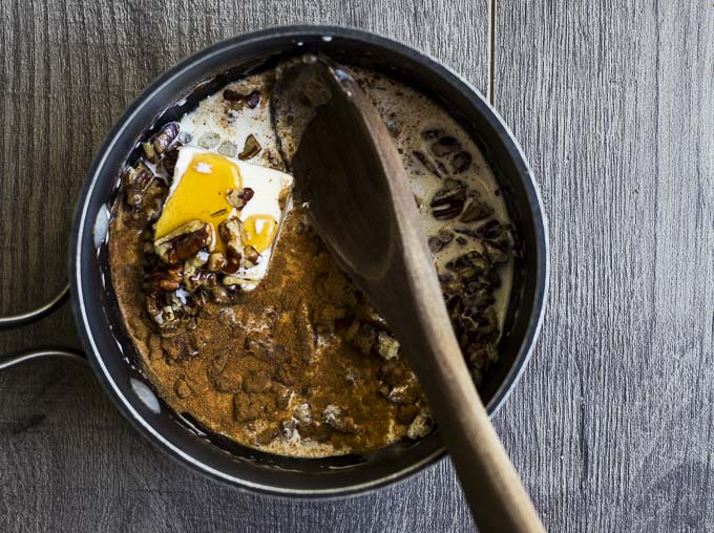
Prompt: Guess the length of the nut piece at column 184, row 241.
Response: 2.2 centimetres

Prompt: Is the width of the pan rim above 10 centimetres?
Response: yes

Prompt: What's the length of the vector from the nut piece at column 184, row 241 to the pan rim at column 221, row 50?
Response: 6.9 centimetres

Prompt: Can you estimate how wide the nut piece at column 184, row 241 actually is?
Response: 1.1 centimetres

